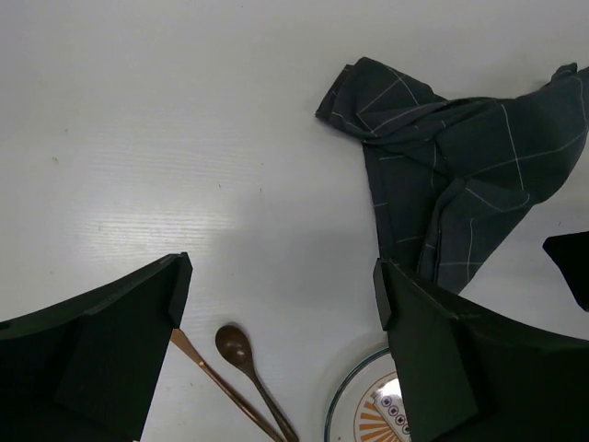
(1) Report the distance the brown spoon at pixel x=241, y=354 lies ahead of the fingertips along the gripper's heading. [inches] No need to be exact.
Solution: 2 inches
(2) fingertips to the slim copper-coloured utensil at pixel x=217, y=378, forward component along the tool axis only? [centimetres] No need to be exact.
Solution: 4 centimetres
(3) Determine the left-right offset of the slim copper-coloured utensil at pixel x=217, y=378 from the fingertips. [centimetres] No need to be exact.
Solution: left by 8 centimetres
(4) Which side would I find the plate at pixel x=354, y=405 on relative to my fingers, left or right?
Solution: right
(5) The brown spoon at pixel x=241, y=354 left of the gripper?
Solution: yes
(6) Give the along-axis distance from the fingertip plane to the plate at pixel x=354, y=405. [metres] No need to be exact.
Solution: 0.02 metres
